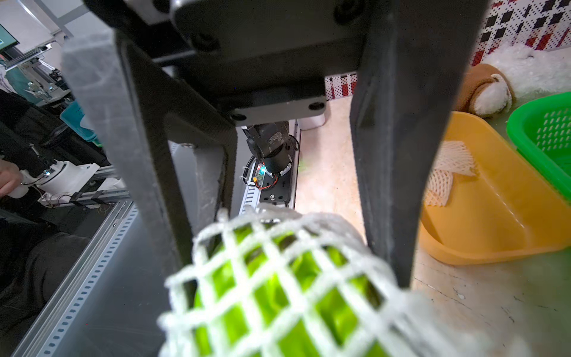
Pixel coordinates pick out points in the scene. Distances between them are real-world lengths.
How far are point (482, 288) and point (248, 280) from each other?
0.354 metres

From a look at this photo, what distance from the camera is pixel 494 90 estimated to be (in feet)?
1.050

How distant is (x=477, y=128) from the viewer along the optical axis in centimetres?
34.4

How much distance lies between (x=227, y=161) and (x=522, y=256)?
34.1 cm

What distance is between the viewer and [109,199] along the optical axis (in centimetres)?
66.0

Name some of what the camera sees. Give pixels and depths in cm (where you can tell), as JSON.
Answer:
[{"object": "orange tray", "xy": [494, 216], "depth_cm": 30.3}, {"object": "net", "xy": [312, 223]}]

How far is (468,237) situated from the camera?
298 mm

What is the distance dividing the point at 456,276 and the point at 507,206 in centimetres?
13.4

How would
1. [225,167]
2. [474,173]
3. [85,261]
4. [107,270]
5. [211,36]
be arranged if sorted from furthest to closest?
[85,261] → [107,270] → [474,173] → [225,167] → [211,36]

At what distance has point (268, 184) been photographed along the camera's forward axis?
47.3 centimetres

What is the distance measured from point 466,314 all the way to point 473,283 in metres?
0.040

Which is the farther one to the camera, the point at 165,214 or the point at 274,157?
the point at 274,157

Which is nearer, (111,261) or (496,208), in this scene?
(496,208)

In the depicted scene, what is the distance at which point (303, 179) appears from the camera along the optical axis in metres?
0.468

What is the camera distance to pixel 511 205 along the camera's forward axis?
30.0 cm

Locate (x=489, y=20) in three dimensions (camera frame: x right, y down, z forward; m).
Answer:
(0.513, -0.366, 0.507)

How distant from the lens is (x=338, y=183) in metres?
0.431

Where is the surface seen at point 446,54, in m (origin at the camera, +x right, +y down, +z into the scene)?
(0.034, -0.024, 0.043)
